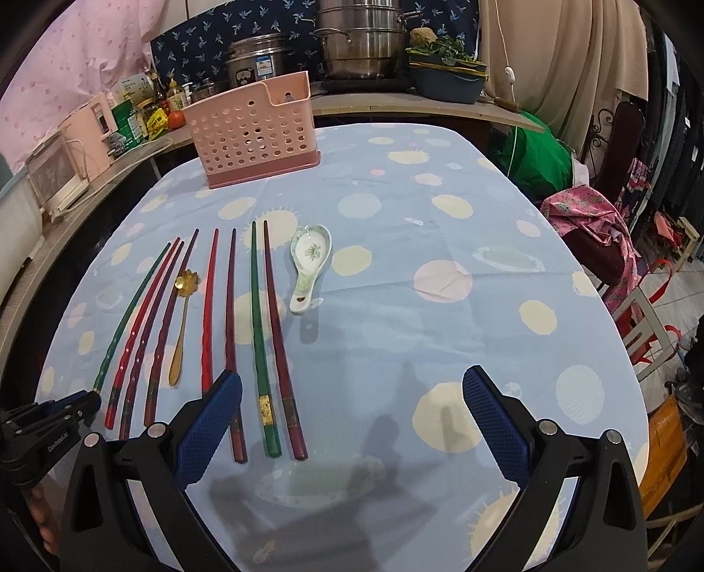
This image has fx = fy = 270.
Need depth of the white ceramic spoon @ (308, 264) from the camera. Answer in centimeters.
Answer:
About 23.5 cm.
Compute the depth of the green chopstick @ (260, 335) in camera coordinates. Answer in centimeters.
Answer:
About 19.4 cm.
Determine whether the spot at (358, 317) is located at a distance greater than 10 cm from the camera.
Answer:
Yes.
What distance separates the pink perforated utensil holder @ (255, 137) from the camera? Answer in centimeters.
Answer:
About 31.8 cm.
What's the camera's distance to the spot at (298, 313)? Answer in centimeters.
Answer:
About 20.4 cm.
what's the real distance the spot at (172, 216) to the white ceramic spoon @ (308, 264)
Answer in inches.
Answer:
About 10.7 in.
